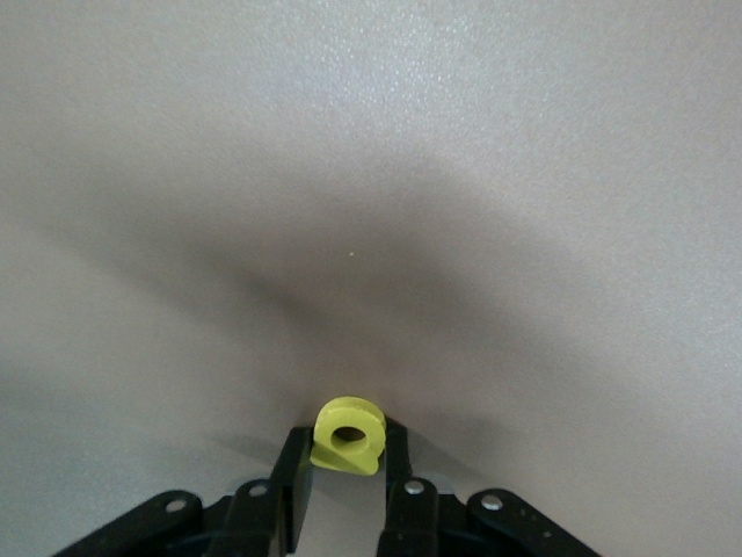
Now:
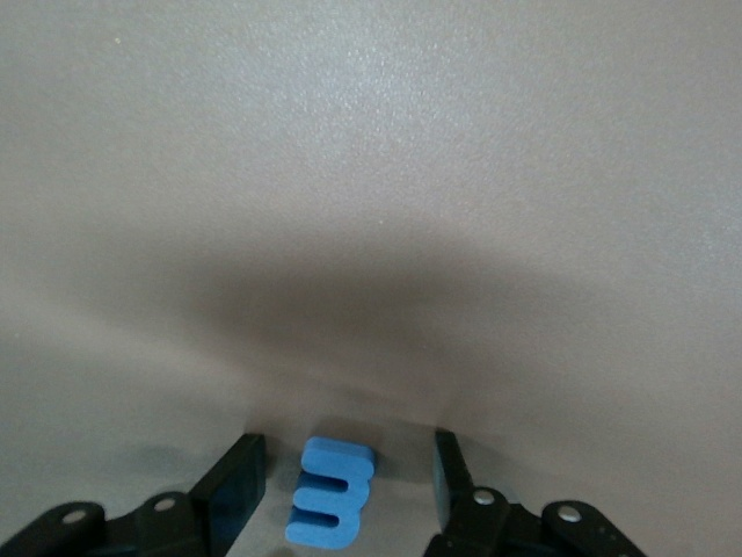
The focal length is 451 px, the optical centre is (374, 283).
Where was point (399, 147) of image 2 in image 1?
[561, 383]
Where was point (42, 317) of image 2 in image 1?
[219, 451]
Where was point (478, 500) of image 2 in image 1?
on the gripper
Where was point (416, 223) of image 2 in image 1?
[556, 441]
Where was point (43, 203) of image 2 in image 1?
[247, 367]
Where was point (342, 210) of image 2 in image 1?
[498, 421]
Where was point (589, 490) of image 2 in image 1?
out of view
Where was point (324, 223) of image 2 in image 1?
[480, 427]
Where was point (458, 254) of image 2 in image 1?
[582, 470]
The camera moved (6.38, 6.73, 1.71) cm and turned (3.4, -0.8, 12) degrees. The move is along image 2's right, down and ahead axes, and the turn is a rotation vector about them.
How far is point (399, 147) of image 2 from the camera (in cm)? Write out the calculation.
Match in image 1: (561, 383)
Lens distortion: small
Without the rotation = (561, 383) rotated by (-3.4, 0.8, -12) degrees = (591, 369)
Disparity in y = 369 − 147 = 222 px
Pixels from centre = 369 − 283 = 86 px
Depth = (focal length × move down − pixels from centre × move ahead) / disparity = (451 × 6.73 − 86 × 1.71) / 222 = (3035.23 − 147.06) / 222 = 2888.17 / 222 = 13.0 cm
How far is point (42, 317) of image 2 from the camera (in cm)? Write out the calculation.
Match in image 1: (219, 451)
Lens distortion: small
Without the rotation = (219, 451) rotated by (-3.4, 0.8, -12) degrees = (264, 510)
Disparity in x = 264 − 42 = 222 px
Pixels from centre = 264 − 374 = -110 px
Depth = (focal length × move right − pixels from centre × move ahead) / disparity = (451 × 6.38 − (-110) × 1.71) / 222 = (2877.38 − (-188.1)) / 222 = 3065.48 / 222 = 13.8 cm
